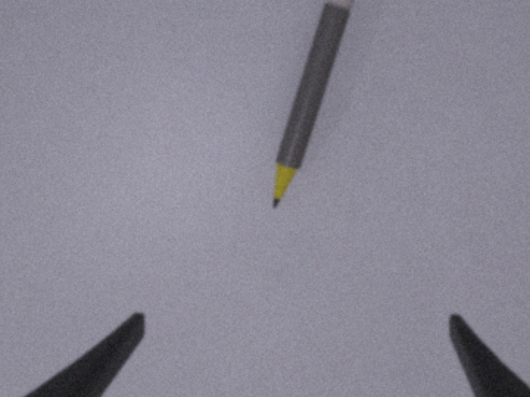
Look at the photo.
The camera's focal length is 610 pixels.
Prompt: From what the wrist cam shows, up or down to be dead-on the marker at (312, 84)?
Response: up

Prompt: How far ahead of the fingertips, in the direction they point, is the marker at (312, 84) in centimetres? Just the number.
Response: 9.9

